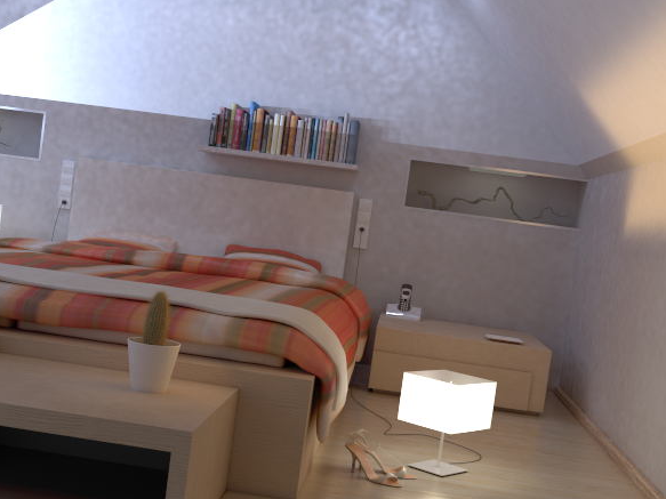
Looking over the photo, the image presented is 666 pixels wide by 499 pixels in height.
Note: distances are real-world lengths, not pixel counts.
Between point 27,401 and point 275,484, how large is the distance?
85 centimetres

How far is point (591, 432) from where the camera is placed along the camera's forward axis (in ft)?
15.2

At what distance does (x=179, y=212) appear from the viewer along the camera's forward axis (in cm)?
591

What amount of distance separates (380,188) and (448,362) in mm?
1348

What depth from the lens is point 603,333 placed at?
478cm

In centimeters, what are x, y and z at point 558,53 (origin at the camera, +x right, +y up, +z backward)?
(100, 87, -455)

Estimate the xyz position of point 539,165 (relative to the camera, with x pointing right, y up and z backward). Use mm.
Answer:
(1182, 482, -5846)

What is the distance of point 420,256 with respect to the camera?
5908mm

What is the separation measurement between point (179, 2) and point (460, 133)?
71.5 inches

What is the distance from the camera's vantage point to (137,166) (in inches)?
233

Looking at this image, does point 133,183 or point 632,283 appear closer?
point 632,283

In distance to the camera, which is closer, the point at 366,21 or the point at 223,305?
the point at 223,305

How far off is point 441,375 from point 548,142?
2.52m

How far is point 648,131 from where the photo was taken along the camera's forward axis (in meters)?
4.05

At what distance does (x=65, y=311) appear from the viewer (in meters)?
3.06

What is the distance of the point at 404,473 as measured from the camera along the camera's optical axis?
3.37 m

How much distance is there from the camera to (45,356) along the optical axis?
298 cm

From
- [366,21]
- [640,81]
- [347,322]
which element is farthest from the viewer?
[366,21]

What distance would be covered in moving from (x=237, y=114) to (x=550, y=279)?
203cm

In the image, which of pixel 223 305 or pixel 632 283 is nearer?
pixel 223 305

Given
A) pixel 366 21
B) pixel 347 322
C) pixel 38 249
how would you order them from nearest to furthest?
pixel 347 322 → pixel 38 249 → pixel 366 21

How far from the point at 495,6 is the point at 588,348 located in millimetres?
1769

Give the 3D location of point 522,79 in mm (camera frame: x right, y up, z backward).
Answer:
(1046, 939, -5660)
